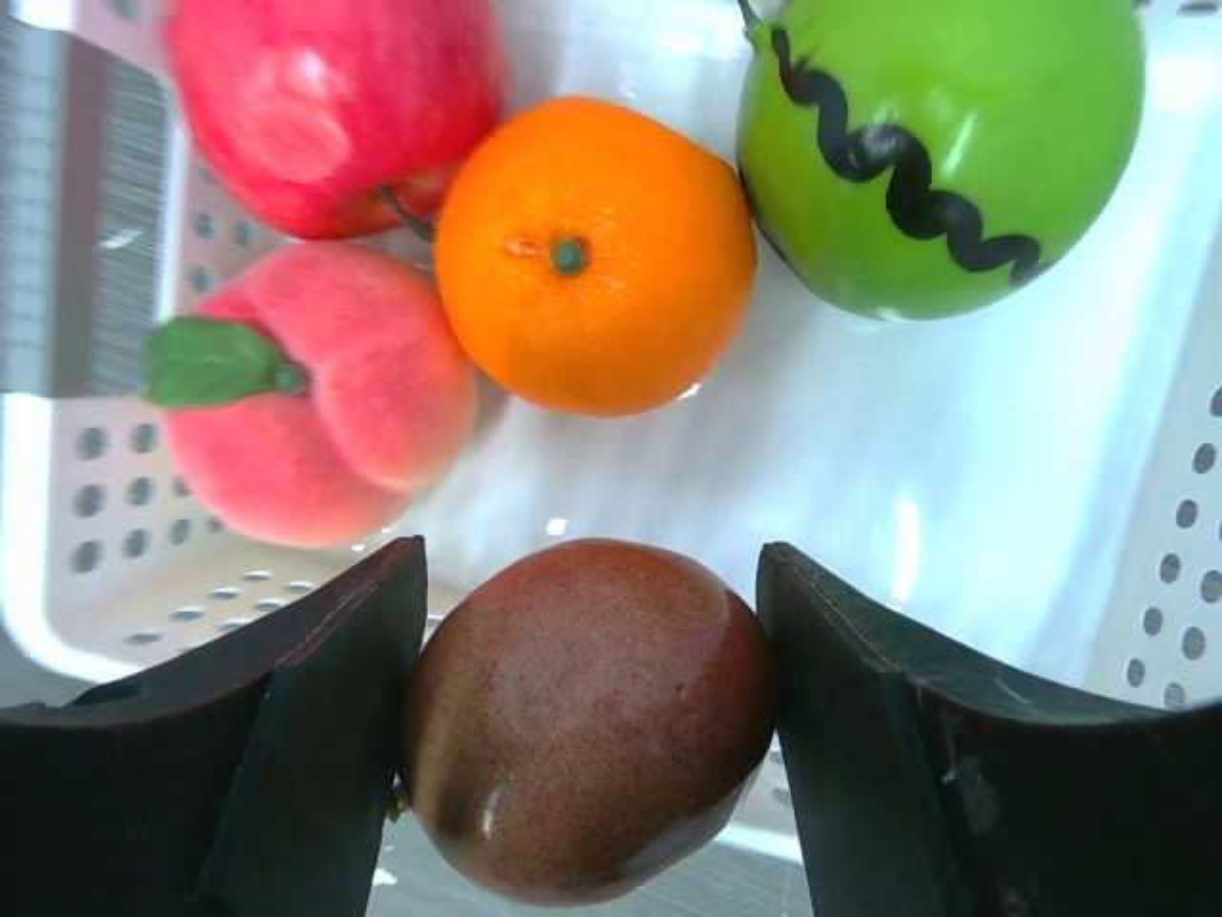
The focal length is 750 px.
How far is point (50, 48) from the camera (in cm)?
15.6
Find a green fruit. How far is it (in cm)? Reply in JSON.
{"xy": [905, 123], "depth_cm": 13.8}
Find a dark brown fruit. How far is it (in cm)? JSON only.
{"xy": [592, 705], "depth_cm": 10.2}
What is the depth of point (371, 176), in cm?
17.2
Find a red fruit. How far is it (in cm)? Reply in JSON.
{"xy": [312, 469], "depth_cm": 17.7}
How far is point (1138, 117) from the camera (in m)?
0.15
